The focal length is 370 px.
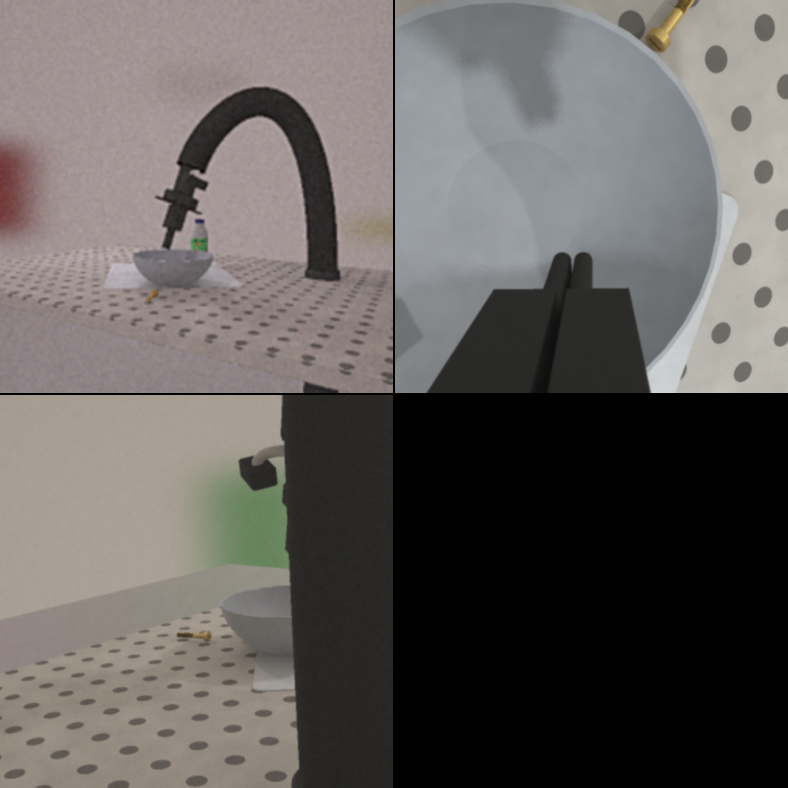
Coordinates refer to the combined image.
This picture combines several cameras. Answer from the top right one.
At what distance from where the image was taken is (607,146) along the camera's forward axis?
223 millimetres

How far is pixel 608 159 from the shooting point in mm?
227

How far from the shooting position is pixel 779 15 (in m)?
0.265

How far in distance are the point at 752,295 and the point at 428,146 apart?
26.0 cm

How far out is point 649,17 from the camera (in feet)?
0.773

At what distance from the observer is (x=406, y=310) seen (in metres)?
0.193

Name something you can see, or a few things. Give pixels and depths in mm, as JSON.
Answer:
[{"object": "bolt", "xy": [661, 34], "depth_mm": 224}, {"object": "bowl", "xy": [514, 178], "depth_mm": 220}]

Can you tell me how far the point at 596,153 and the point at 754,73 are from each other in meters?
0.137

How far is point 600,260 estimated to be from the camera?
23.6cm

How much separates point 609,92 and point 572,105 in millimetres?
23

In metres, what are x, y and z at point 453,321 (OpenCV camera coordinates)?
(-0.075, 0.068, 0.206)

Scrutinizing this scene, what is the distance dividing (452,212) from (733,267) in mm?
208

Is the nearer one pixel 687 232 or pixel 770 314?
pixel 687 232

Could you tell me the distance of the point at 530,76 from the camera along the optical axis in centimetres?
19.5

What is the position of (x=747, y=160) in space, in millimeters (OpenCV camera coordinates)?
(117, -27, 276)

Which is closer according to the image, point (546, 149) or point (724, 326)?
point (546, 149)

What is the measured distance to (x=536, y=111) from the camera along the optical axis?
0.696 ft
